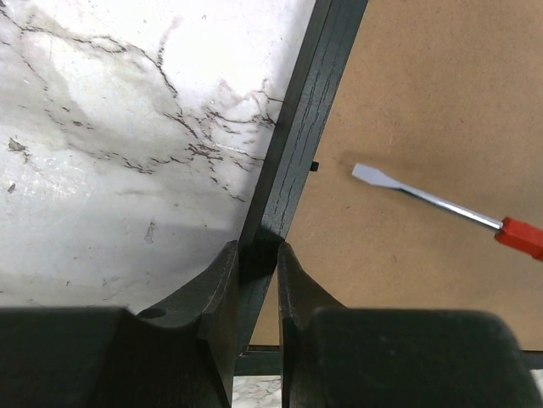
In this image, the depth of the spot at pixel (x=373, y=244) is roughly one hundred seventy-seven millimetres.
The camera sees the spot at pixel (x=64, y=116) at a depth of one hundred fourteen millimetres.
When the spot at pixel (x=434, y=299) and the spot at pixel (x=297, y=273) are compared by distance to the camera, the closer is the spot at pixel (x=297, y=273).
Relative to the camera, the spot at pixel (x=371, y=98) sits at a depth of one hundred fifty millimetres.
The estimated depth of the spot at pixel (x=364, y=79) from the camera is one hundred forty-six millimetres.
